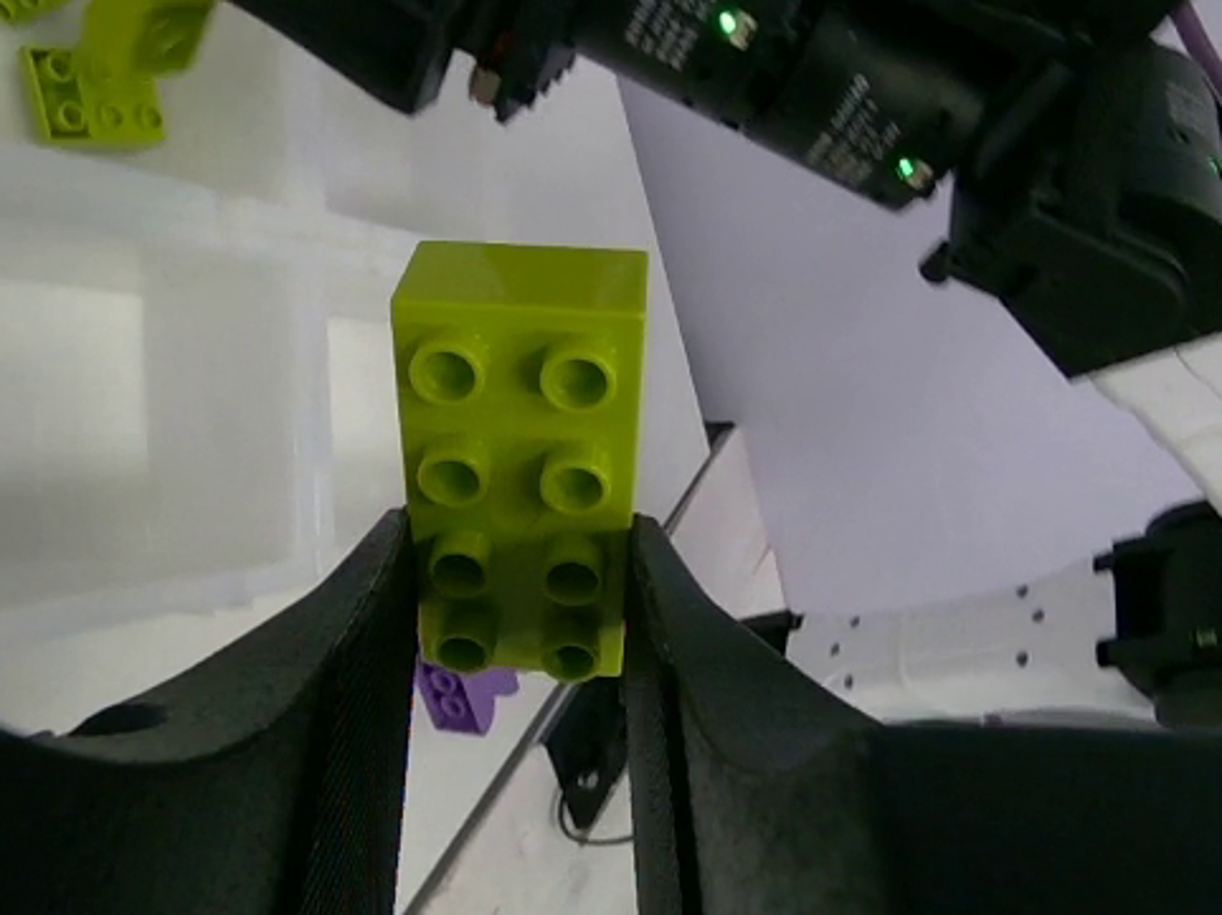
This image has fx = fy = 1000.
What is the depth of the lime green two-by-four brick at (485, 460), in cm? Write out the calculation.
True size ≈ 3.0 cm
Opposite edges: (403, 457), (634, 466)
Size in pixels = sqrt((634 - 403)^2 + (466 - 457)^2) = 231 px
Depth = focal length * true size / size in pixels = 1000 * 3.0 / 231 = 13.0 cm
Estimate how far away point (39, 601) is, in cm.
26.1
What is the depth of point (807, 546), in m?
0.915
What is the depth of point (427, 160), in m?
0.534
